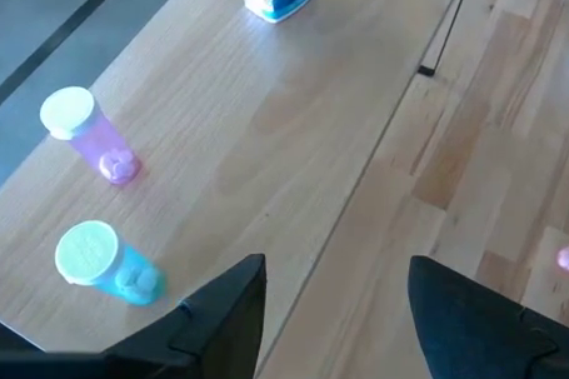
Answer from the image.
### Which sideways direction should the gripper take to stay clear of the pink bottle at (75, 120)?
Right

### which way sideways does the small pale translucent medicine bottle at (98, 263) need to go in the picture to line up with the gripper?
Right

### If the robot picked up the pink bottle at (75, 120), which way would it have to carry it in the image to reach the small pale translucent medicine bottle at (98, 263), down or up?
Down

